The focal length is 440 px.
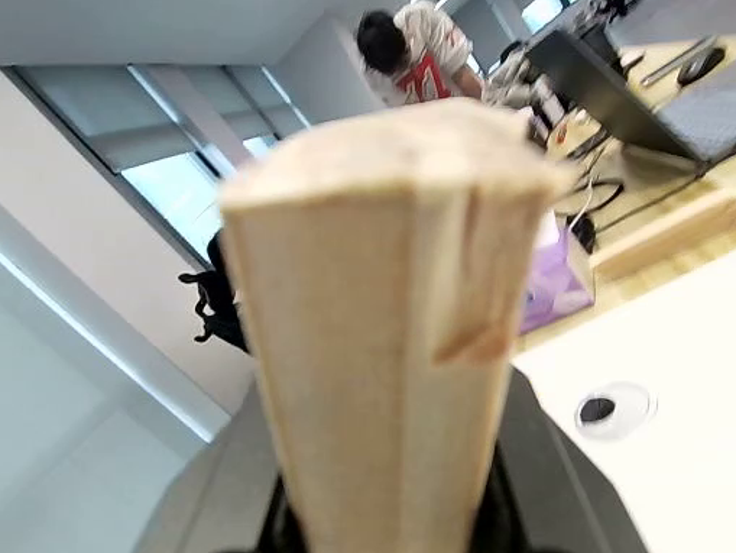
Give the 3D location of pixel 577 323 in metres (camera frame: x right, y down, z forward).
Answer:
(0.211, 0.047, 0.428)

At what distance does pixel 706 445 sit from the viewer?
9.22 inches

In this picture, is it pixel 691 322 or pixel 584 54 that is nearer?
pixel 691 322

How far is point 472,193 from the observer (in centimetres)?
4.2

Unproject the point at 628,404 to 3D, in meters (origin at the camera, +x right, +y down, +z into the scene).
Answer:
(0.185, 0.090, 0.294)

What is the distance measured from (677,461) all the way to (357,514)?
0.876 ft

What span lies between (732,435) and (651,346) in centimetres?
10.3

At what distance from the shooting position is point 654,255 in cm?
42.5

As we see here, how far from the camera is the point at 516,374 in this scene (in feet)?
0.260

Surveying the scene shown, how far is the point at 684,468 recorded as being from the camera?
23.2 centimetres

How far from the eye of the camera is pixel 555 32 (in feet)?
1.784

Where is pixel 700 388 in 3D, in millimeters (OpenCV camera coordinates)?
(215, 72, 266)

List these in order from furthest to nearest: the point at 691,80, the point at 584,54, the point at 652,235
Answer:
the point at 691,80, the point at 584,54, the point at 652,235

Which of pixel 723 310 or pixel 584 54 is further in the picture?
pixel 584 54

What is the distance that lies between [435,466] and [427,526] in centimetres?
1.1

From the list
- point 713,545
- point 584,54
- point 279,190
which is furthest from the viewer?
point 584,54

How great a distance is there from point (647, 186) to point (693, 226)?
0.653 feet

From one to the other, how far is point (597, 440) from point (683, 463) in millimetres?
57

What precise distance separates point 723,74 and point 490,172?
925mm

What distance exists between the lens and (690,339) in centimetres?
30.5

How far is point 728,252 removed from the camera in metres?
0.366

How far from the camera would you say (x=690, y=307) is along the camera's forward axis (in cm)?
33.1
